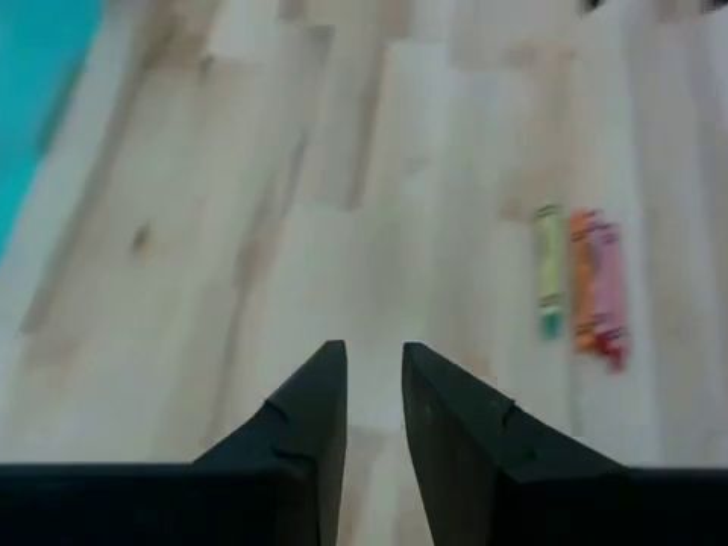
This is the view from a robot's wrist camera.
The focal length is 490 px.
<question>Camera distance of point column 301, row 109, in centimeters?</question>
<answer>33.7 cm</answer>
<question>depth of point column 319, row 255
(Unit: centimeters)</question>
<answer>29.4 cm</answer>
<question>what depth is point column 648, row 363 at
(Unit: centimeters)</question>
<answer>28.6 cm</answer>
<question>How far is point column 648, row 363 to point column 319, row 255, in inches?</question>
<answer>7.8 in</answer>
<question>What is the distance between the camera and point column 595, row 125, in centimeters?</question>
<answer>35.3 cm</answer>
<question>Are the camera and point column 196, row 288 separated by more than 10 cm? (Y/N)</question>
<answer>Y</answer>
